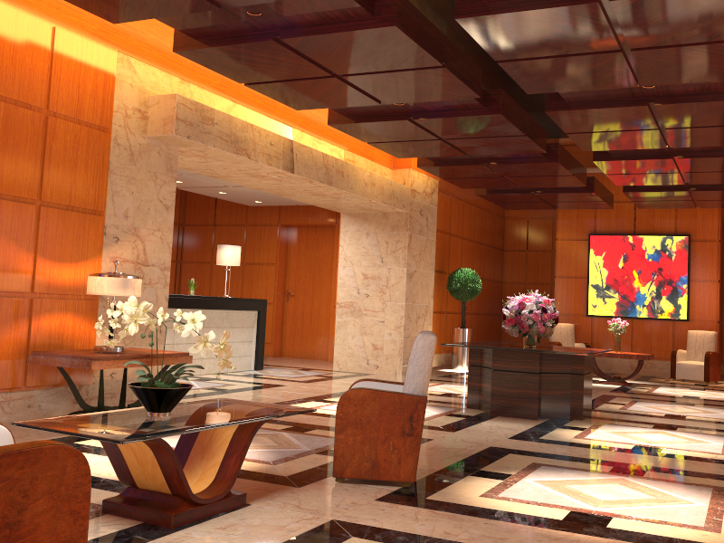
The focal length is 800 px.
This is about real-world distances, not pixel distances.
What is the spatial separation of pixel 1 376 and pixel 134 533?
3.46m

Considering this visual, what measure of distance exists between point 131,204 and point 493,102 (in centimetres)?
401

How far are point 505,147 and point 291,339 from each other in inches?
292

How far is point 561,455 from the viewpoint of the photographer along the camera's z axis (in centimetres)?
645

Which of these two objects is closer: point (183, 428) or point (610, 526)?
point (183, 428)

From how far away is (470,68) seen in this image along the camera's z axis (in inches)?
305

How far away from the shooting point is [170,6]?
5973 mm

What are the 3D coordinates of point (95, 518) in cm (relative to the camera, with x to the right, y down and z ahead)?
(-132, 122, 404)

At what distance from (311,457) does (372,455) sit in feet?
3.19

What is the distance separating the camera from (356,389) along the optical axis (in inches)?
199

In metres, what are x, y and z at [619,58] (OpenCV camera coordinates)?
(2.15, -1.78, 6.62)

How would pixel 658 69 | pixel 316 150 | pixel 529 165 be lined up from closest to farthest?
pixel 658 69 < pixel 316 150 < pixel 529 165

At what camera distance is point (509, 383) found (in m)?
8.67

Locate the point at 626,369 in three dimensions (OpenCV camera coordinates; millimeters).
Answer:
(5410, 2003, 16406)

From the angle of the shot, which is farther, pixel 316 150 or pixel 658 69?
pixel 316 150

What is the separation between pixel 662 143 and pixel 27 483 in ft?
29.0

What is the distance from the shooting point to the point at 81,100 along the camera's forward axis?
735 cm

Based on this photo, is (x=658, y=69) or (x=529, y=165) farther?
(x=529, y=165)

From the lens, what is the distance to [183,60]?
8657 millimetres

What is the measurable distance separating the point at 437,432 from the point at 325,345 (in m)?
8.75

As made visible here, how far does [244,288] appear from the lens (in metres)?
16.5

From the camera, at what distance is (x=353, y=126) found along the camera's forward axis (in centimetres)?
967

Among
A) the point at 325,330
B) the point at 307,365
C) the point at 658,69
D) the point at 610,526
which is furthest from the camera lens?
the point at 325,330
